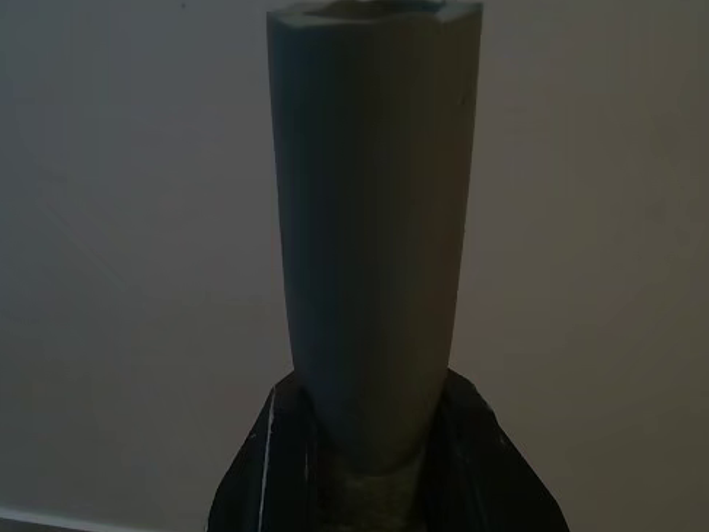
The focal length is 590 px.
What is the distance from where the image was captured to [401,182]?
0.064m

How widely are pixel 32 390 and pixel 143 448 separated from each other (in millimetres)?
174

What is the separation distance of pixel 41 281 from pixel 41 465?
29.4 cm

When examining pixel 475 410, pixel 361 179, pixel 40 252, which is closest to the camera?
pixel 361 179

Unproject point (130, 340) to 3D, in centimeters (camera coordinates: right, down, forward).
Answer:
(-29.1, 9.7, 74.7)

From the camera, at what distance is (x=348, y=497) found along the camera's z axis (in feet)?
0.283

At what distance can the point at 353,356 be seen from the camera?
74 millimetres

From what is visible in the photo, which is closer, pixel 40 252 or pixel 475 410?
pixel 475 410

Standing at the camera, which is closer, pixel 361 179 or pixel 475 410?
pixel 361 179

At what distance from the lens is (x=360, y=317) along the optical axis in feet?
0.233

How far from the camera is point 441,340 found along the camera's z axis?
79 millimetres

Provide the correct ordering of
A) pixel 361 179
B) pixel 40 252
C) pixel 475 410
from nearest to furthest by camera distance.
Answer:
pixel 361 179 → pixel 475 410 → pixel 40 252

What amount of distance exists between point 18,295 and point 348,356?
31.83 inches

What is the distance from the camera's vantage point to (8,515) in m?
0.871

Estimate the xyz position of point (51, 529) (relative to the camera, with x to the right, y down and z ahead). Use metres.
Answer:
(-0.458, 0.400, 0.866)

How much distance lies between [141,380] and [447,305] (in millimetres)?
760

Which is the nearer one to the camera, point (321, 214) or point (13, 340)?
point (321, 214)

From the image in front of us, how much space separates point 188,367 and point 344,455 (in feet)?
2.315

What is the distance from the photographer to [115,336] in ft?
2.457

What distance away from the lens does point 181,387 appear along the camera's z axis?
0.759m

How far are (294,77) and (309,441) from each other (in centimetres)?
4.4

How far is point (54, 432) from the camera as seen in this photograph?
811mm

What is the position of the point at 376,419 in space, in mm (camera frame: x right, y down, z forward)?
(3, 20, 79)
